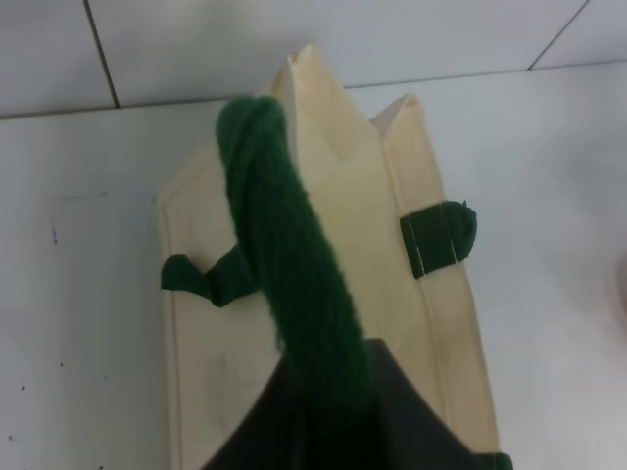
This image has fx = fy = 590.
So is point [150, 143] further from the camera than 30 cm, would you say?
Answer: yes
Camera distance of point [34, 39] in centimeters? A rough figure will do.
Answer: It's 41 cm away.
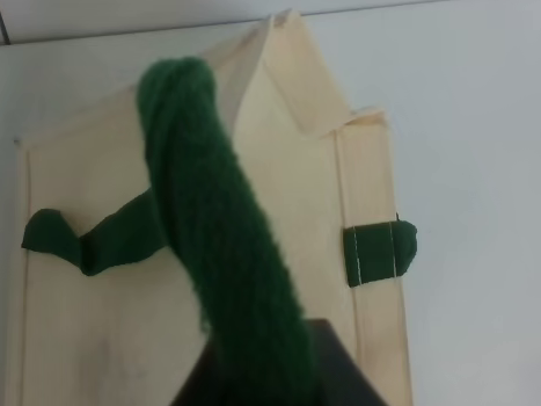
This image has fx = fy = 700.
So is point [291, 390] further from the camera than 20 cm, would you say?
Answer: no
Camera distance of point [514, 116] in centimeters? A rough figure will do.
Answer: It's 58 cm away.
